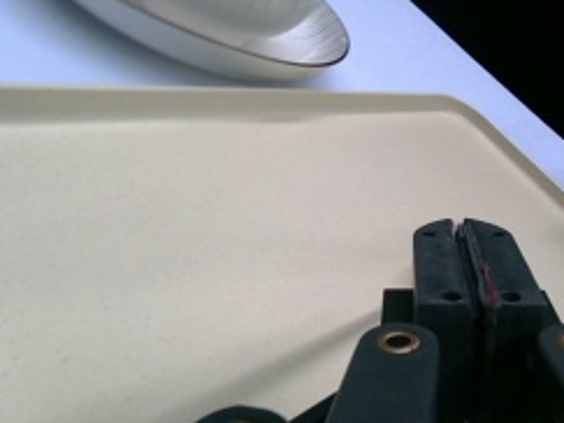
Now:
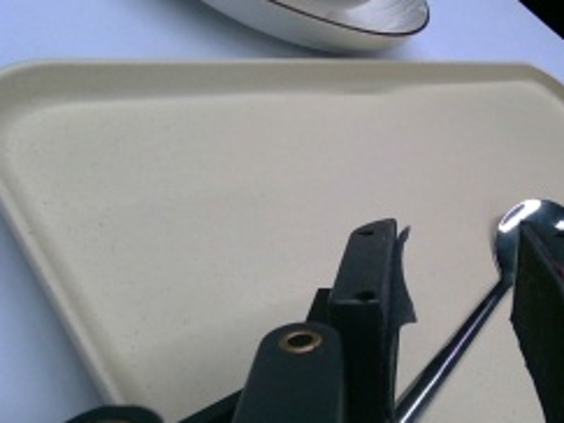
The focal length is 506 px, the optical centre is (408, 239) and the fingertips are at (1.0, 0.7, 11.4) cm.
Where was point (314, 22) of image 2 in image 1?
[228, 51]
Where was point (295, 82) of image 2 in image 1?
[206, 110]
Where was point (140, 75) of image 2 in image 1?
[30, 100]
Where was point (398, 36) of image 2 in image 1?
[315, 66]
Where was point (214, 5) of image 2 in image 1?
[124, 31]
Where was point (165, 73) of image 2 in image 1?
[60, 99]
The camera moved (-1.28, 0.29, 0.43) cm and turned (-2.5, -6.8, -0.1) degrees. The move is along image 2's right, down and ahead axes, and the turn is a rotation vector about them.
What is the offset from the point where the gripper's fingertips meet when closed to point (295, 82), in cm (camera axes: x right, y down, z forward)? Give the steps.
In image 1: (206, 110)
Lens distortion: small, but the parallax is too slight for a reliable depth
Depth: about 23.5 cm
Right of the camera = (x - centre x) * depth / focal length = (295 - 408) * 23.5 / 506 = -5.2 cm
Down from the camera = (y - centre y) * depth / focal length = (82 - 239) * 23.5 / 506 = -7.3 cm
Offset = (right, down, depth) - fingertips = (-5.2, -7.3, 23.5) - (1.0, 0.7, 11.4) = (-6.2, -8.0, 12.1) cm
If I closed now, would that point be between the fingertips? no
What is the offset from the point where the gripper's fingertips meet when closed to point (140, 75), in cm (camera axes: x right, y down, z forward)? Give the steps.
In image 1: (30, 100)
Lens distortion: small, but the parallax is too slight for a reliable depth
Depth: about 18.3 cm
Right of the camera = (x - centre x) * depth / focal length = (140 - 408) * 18.3 / 506 = -9.7 cm
Down from the camera = (y - centre y) * depth / focal length = (75 - 239) * 18.3 / 506 = -5.9 cm
Offset = (right, down, depth) - fingertips = (-9.7, -5.9, 18.3) - (1.0, 0.7, 11.4) = (-10.7, -6.6, 6.9) cm
If I closed now, would that point be between the fingertips? no
